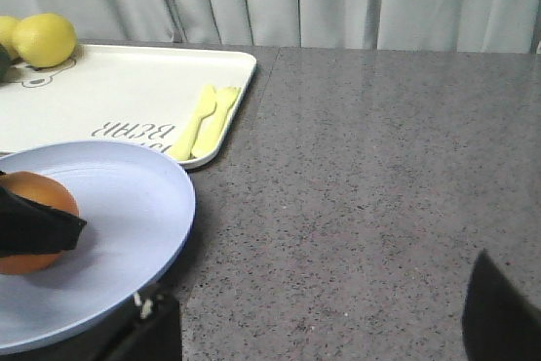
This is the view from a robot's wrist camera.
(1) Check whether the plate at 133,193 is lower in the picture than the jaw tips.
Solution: no
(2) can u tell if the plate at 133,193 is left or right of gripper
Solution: left
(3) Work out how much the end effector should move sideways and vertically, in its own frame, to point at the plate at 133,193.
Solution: left: 0.164m; down: 0.090m
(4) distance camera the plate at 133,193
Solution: 0.434m
